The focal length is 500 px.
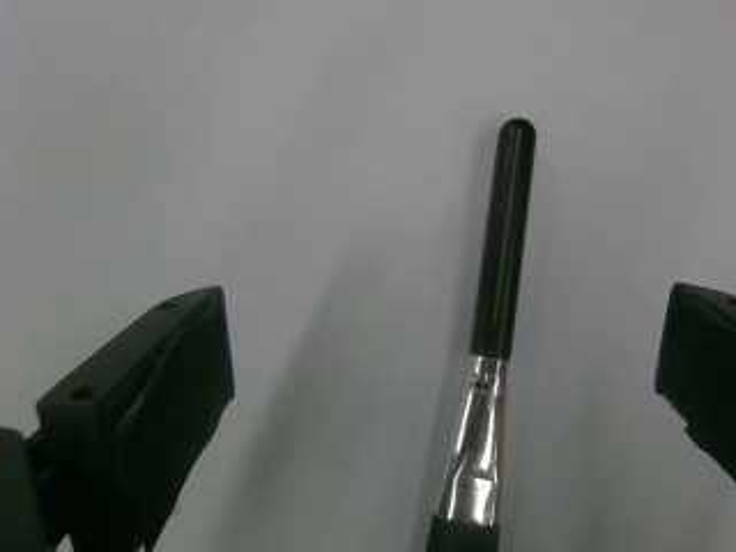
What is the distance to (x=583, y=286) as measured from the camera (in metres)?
0.156

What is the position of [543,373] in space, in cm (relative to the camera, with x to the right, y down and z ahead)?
(5.5, 3.0, 15.2)

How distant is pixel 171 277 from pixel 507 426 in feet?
0.362

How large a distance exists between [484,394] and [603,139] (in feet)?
0.313

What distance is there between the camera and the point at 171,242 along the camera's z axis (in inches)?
6.09

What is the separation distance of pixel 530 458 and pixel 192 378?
10.9cm

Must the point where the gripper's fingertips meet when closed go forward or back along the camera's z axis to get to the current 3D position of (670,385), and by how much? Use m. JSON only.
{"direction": "back", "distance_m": 0.023}

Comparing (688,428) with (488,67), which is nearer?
(688,428)

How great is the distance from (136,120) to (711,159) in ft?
0.627

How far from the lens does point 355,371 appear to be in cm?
15.0

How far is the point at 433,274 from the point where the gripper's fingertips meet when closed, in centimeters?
4.4

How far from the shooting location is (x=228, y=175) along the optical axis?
6.24 inches

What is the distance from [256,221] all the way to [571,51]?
12.2 centimetres

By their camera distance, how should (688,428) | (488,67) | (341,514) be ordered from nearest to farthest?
(688,428)
(341,514)
(488,67)

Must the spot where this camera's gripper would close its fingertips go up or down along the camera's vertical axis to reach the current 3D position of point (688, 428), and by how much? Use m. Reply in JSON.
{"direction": "down", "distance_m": 0.020}

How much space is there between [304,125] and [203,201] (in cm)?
4.0

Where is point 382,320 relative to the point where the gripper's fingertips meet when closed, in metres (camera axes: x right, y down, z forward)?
(-0.011, 0.006, 0.040)

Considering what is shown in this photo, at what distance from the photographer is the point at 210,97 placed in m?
0.162

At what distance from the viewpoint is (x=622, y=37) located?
17.1cm

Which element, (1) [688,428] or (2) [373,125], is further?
(2) [373,125]

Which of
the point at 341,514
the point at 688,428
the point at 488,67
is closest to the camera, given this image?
the point at 688,428

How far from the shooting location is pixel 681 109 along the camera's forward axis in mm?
167

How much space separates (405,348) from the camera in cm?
15.2

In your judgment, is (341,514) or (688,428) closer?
(688,428)

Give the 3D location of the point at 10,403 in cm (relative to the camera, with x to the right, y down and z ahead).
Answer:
(-10.1, 3.6, 14.6)

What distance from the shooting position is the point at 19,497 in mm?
55

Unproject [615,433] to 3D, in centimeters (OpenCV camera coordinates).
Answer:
(7.6, 4.9, 14.9)
